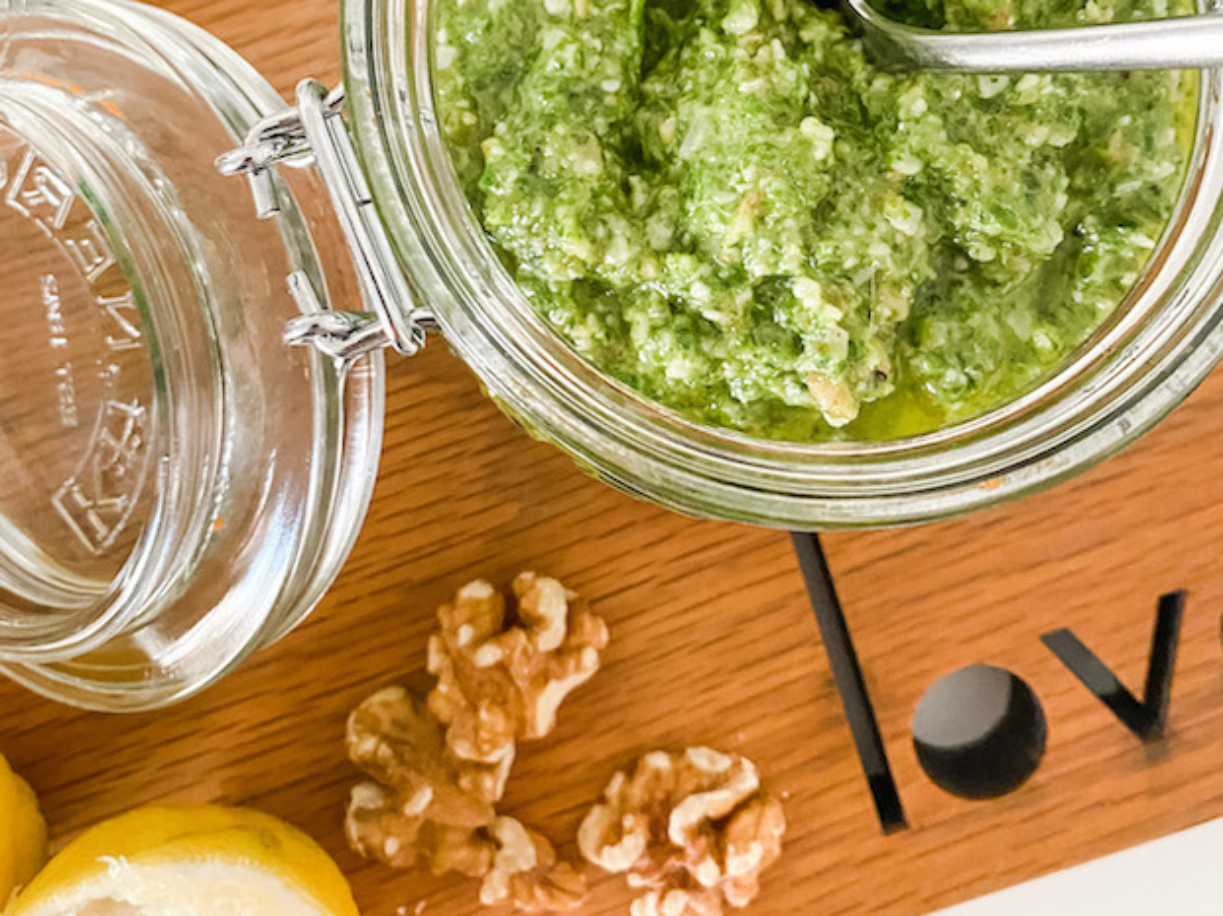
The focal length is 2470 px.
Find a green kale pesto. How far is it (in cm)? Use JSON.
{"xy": [771, 97], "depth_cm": 25.2}
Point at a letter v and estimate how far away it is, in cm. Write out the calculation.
Pixel: (1109, 682)
Edges: (1080, 682), (1176, 656)
Size in the image = sqrt((1176 - 1080)^2 + (682 - 656)^2) = 99 px
Actual size ≈ 1.3 cm
Depth = focal length * actual size / size in the image = 2470 * 1.3 / 99 = 32.4 cm
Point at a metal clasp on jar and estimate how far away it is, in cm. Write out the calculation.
Pixel: (353, 215)
Edges: (286, 109), (381, 349)
Size in the image = sqrt((381 - 286)^2 + (349 - 109)^2) = 258 px
Actual size ≈ 2.8 cm
Depth = focal length * actual size / size in the image = 2470 * 2.8 / 258 = 26.8 cm
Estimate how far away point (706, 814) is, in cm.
30.4
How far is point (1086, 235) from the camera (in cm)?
26.8
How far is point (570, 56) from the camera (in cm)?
25.7
